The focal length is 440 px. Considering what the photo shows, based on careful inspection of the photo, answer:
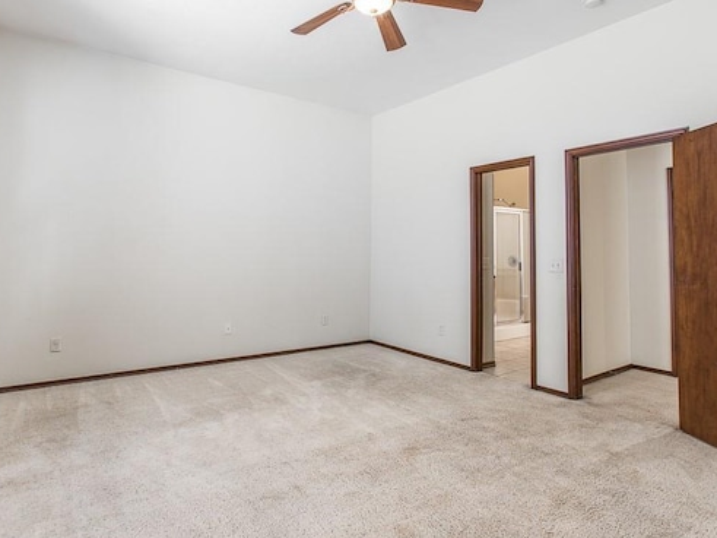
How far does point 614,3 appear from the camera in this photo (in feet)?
9.66

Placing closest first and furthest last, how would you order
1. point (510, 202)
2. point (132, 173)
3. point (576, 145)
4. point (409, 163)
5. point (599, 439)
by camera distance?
1. point (599, 439)
2. point (576, 145)
3. point (132, 173)
4. point (409, 163)
5. point (510, 202)

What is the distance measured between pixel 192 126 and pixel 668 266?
4.91m

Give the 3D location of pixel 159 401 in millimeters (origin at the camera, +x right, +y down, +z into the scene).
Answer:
(-1514, 1016, 3429)

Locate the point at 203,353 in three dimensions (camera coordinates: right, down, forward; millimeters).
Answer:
(-1579, 866, 4580)

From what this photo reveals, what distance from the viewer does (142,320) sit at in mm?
4251

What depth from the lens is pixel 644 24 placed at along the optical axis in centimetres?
301

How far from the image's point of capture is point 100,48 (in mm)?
4014

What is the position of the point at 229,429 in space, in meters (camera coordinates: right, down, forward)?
(-0.82, 1.03, 2.86)

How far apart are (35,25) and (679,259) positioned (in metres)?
5.04

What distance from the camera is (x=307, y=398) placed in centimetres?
347

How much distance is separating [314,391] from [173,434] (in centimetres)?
118

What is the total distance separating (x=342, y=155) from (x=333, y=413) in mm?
3412

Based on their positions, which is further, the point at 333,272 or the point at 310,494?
the point at 333,272

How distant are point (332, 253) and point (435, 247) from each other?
1349 mm

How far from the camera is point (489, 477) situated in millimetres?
2151

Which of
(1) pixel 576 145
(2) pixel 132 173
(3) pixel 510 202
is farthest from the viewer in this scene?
(3) pixel 510 202

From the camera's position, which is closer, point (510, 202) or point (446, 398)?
point (446, 398)

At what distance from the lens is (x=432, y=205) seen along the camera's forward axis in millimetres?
4801

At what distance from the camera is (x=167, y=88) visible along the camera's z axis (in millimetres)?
4377

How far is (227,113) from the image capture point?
4.71m

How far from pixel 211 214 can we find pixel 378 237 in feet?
6.70

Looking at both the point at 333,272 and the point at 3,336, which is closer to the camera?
the point at 3,336
